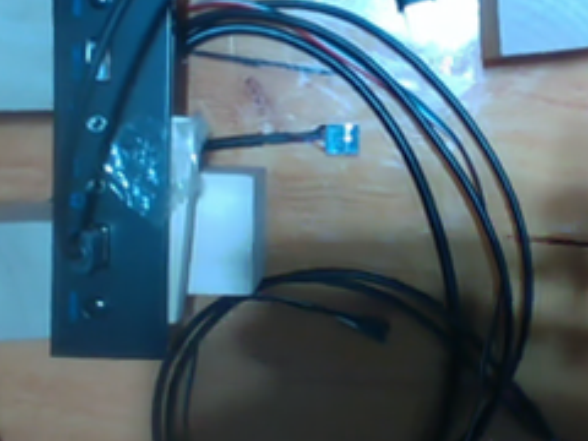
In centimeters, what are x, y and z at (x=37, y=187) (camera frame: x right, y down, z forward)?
(-11.0, -1.4, 48.3)

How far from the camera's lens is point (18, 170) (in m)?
0.482

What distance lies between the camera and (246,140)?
0.473 meters

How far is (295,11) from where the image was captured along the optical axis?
46.7 cm

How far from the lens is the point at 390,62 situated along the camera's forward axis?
467mm

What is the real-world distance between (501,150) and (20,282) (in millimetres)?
204

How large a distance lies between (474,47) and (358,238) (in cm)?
9.5

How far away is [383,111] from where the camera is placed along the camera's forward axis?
46.6 cm

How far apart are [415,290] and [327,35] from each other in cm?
11.5

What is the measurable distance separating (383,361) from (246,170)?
108mm

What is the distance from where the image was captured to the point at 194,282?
433 millimetres

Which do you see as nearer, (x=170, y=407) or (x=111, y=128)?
(x=111, y=128)

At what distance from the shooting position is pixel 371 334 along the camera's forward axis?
1.569 ft

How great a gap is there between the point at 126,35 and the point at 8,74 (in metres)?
0.062

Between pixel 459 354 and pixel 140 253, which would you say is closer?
pixel 140 253

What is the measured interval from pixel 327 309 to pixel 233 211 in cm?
7.5

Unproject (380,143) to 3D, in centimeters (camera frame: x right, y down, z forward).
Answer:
(3.7, -3.3, 47.2)

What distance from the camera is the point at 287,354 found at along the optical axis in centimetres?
48.6

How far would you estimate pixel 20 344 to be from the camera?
0.493 meters

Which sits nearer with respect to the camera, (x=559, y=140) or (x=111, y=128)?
(x=111, y=128)

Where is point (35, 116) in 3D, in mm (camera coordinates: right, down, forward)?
(-110, -45, 479)
